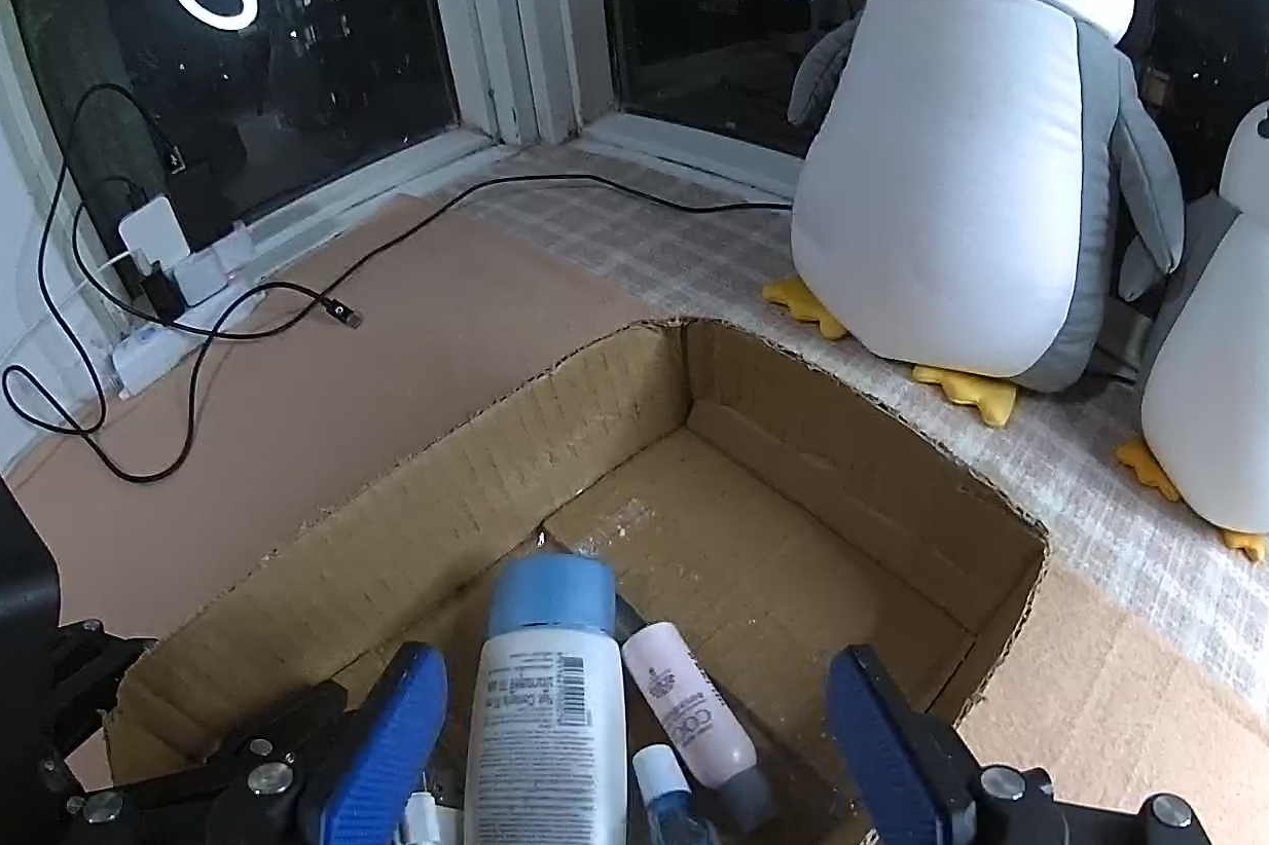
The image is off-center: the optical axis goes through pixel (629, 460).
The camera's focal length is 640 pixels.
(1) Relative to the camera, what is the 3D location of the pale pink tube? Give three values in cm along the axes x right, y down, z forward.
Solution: (1.4, 6.1, 18.2)
